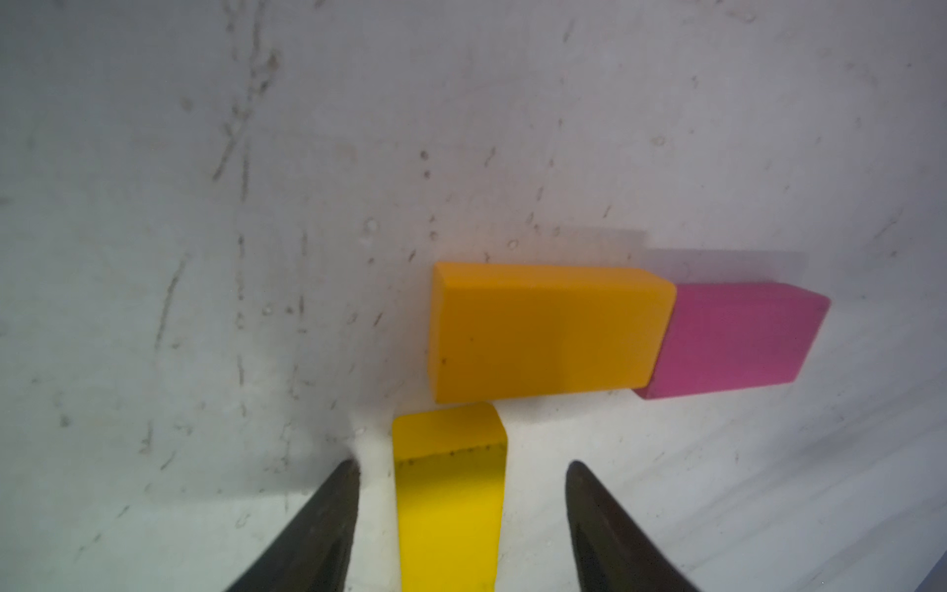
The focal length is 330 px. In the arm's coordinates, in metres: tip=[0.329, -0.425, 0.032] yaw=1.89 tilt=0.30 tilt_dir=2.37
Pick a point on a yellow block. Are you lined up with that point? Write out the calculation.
Yellow block: pixel (448, 512)
Where the gripper would land: (466, 479)
Offset right in the picture ~ -0.007 m
Offset up in the picture ~ -0.002 m
Picture right, in the arm's axes = (cos(yaw), sin(yaw)) = (cos(1.89), sin(1.89)) = (-0.314, 0.949)
Picture up, in the arm's axes = (-sin(yaw), cos(yaw)) = (-0.949, -0.314)
Move = offset right * picture right + offset up * picture up = -0.007 * (-0.314, 0.949) + (-0.002) * (-0.949, -0.314) = (0.004, -0.006) m
Target = tip + move = (0.329, -0.425) + (0.004, -0.006) = (0.333, -0.431) m
Length of the move = sqrt(0.004**2 + (-0.006)**2) = 0.007 m
Lined up (within 0.02 m)? 0.007 < 0.02, so yes
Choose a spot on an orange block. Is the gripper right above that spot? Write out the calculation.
Orange block: pixel (544, 334)
Where the gripper would land: (466, 479)
Offset right in the picture ~ 0.017 m
Offset up in the picture ~ 0.045 m
Picture right, in the arm's axes = (cos(yaw), sin(yaw)) = (cos(1.89), sin(1.89)) = (-0.314, 0.949)
Picture up, in the arm's axes = (-sin(yaw), cos(yaw)) = (-0.949, -0.314)
Move = offset right * picture right + offset up * picture up = 0.017 * (-0.314, 0.949) + 0.045 * (-0.949, -0.314) = (-0.048, 0.002) m
Target = tip + move = (0.329, -0.425) + (-0.048, 0.002) = (0.281, -0.423) m
Length of the move = sqrt((-0.048)**2 + 0.002**2) = 0.048 m
Lined up (within 0.02 m)? 0.048 >= 0.02, so no
